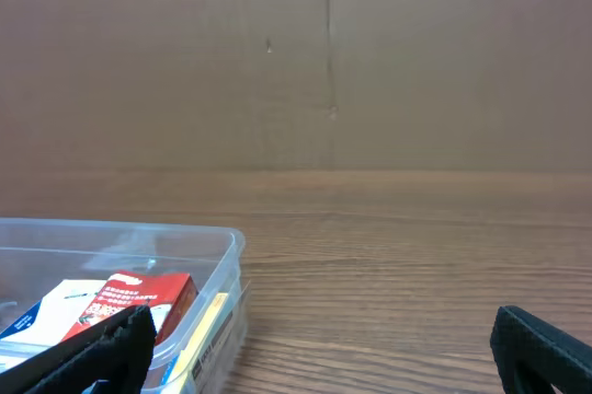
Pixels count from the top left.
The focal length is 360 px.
Along the approach vector, what's the offset from the TCP to the box at [30, 252]? Answer: 225 millimetres.
Sideways distance, fingertips to the box at [30, 252]? Answer: 292 millimetres to the left.
